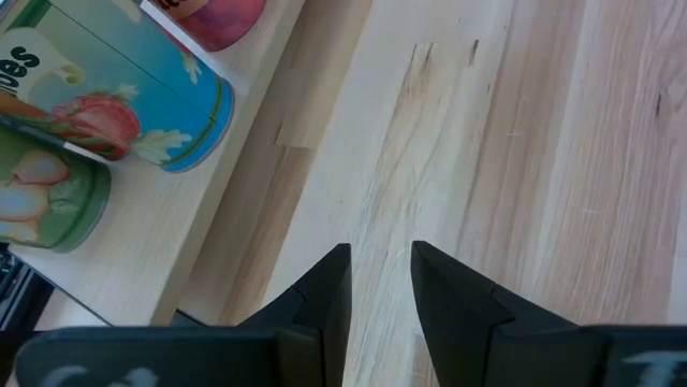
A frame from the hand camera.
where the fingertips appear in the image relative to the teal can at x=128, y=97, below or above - Below
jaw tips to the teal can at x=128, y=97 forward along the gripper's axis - 6.5 centimeters
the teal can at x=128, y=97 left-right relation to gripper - Left
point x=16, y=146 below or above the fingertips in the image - Above
